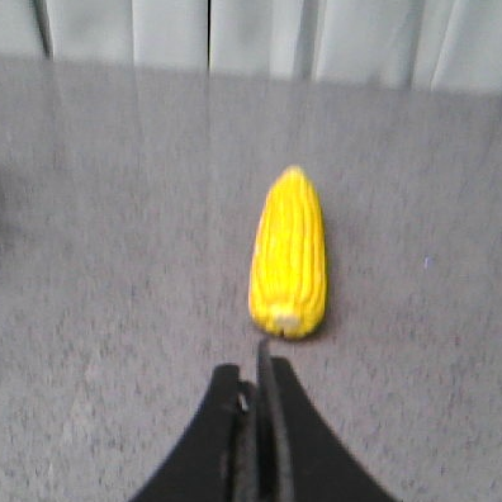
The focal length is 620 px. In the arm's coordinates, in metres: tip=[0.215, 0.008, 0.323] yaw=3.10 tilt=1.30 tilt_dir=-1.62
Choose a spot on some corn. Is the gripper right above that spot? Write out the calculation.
Corn: at (290, 252)
Where the gripper would land: below the picture
Offset right in the picture ≈ 0.029 m
Offset up in the picture ≈ 0.256 m
Picture right, in the arm's axes = (cos(yaw), sin(yaw)) = (cos(3.10), sin(3.10)) = (-0.999, 0.042)
Picture up, in the arm's axes = (-sin(yaw), cos(yaw)) = (-0.042, -0.999)
Move = offset right · picture right + offset up · picture up = 0.029 · (-0.999, 0.042) + 0.256 · (-0.042, -0.999) = (-0.040, -0.255) m
Goal = tip + move = (0.215, 0.008) + (-0.040, -0.255) = (0.175, -0.247) m
Length of the move = √((-0.040)² + (-0.255)²) = 0.258 m
Lined up (within 0.02 m)? 0.258 ≥ 0.02, so no
